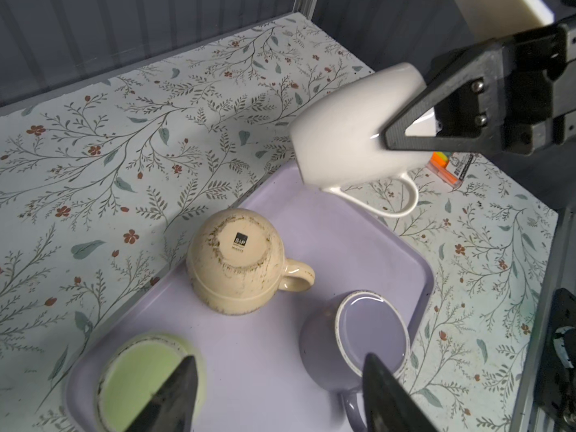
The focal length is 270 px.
* **more distant of the spot at pixel (36, 273) / the spot at pixel (502, 209):** the spot at pixel (502, 209)
* **more distant of the spot at pixel (64, 261) / the spot at pixel (215, 283):** the spot at pixel (64, 261)
* **more distant of the spot at pixel (353, 405) / the spot at pixel (203, 101):** the spot at pixel (203, 101)
* **estimated depth of the spot at pixel (213, 46):** 52.2 cm
* **straight-line distance the spot at pixel (215, 283) to the spot at pixel (203, 101):** 32.3 cm
